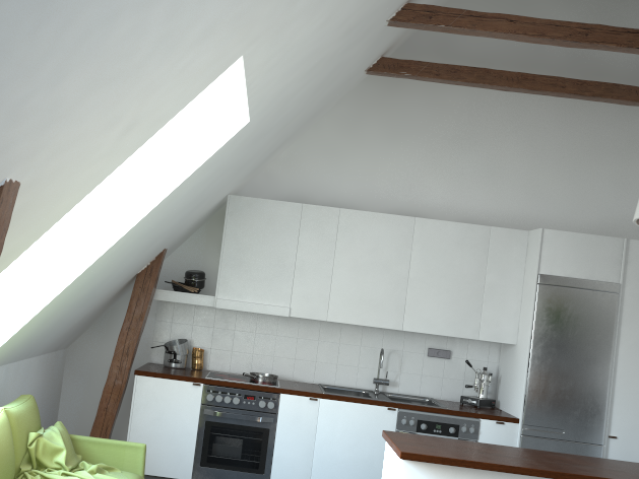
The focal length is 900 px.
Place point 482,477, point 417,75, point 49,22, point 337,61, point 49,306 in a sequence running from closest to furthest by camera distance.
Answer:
point 49,22 → point 482,477 → point 49,306 → point 337,61 → point 417,75

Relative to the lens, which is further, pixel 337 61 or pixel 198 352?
pixel 198 352

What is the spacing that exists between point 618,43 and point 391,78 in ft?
7.10

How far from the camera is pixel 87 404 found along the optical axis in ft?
24.4

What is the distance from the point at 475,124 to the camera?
7.77 meters

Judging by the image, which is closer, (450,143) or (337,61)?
(337,61)

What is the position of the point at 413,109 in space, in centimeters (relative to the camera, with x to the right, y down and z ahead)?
(80, -111, 775)

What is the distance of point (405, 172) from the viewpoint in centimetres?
771

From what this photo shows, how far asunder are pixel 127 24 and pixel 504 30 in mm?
4037

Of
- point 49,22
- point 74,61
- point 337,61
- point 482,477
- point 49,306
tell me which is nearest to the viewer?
point 49,22

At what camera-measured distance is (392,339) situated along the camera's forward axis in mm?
7614

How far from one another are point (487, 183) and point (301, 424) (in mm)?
2611

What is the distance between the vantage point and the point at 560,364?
6.90 meters

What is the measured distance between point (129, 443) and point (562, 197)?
4.28 metres

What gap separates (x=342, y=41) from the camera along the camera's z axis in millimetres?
5345

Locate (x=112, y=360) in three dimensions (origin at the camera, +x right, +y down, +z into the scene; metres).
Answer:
(-1.60, 0.94, 6.87)

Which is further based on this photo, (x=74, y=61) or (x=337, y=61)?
(x=337, y=61)

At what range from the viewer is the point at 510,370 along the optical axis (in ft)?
23.9

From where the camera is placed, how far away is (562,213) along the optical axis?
25.5 ft

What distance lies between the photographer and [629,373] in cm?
695

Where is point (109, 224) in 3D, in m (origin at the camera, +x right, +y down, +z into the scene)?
(-1.20, -0.08, 5.09)

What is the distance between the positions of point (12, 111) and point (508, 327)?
18.0 feet

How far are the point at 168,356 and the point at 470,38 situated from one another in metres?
3.71
